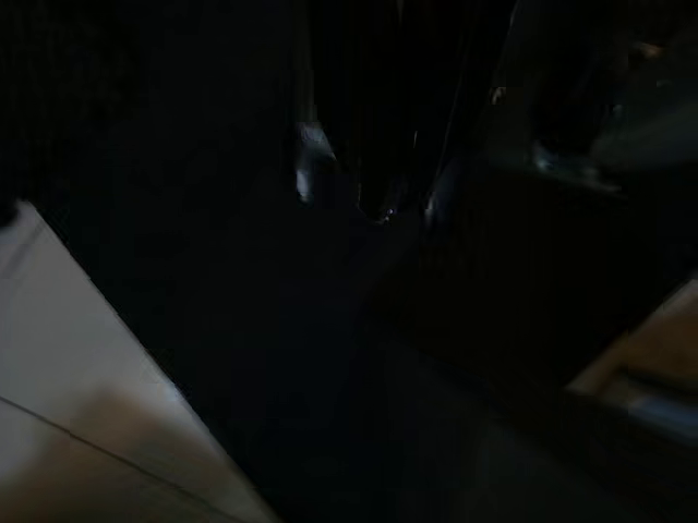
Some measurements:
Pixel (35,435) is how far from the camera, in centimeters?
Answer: 52.0 cm
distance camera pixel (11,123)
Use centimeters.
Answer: 47.1 cm
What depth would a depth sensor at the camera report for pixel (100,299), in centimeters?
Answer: 53.1 cm
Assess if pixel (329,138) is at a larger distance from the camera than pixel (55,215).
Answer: No
